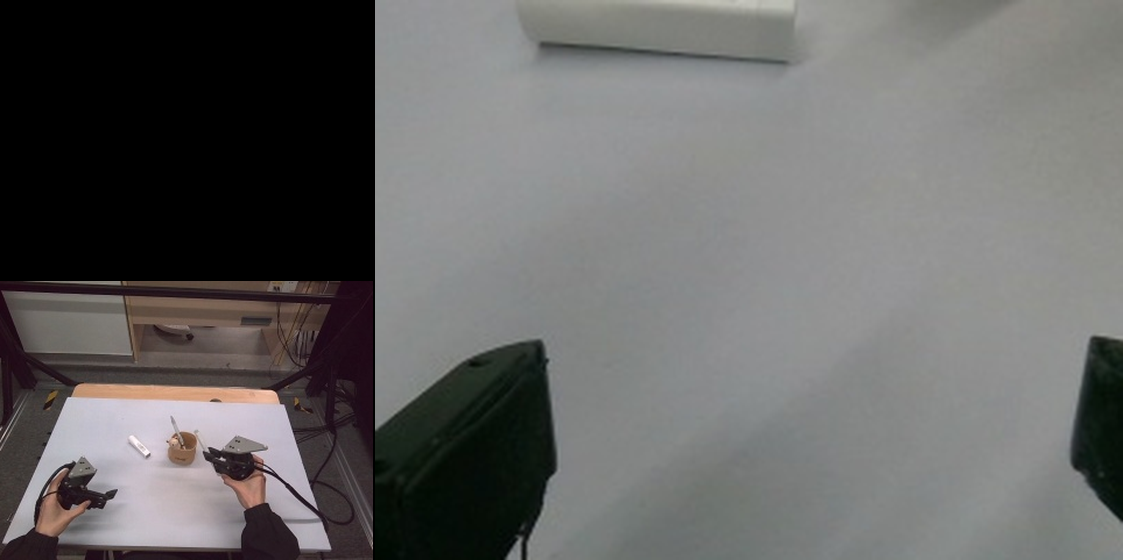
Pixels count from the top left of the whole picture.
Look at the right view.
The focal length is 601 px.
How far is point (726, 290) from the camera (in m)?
0.162
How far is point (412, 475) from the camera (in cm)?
6.0
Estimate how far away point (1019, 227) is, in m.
0.172
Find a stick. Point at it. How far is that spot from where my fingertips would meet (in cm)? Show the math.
Where the fingertips would meet: at (802, 371), depth ≈ 11.4 cm
Stick: at (657, 31), depth ≈ 19.3 cm
Ahead = object depth − fingertip depth = 19.3 − 11.4 = 7.9 cm
Right of the fingertips ≈ -4.0 cm
Down from the fingertips ≈ -10.4 cm
Total distance = √(ahead² + right² + down²) = √(7.9² + (-4.0)² + (-10.4)²) = 13.7 cm
